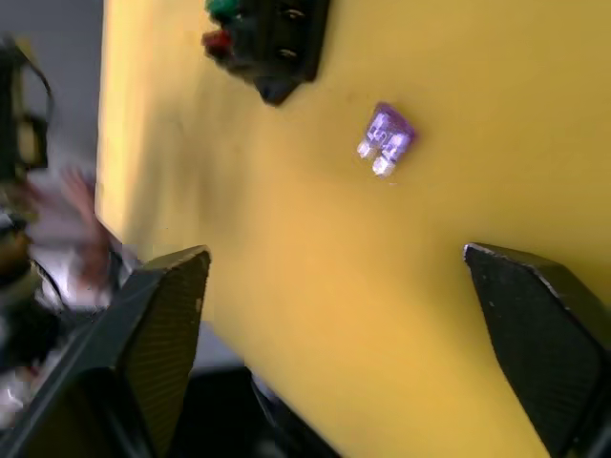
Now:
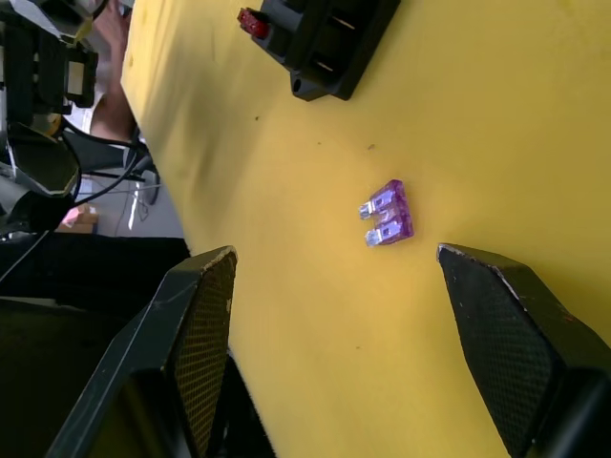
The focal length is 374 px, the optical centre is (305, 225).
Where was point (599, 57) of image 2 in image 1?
out of view
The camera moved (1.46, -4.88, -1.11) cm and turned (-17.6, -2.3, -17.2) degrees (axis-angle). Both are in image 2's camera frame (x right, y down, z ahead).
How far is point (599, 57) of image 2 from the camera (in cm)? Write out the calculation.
Same point in image 1: out of view, so can't triangulate
Depth ≈ 8.4 cm
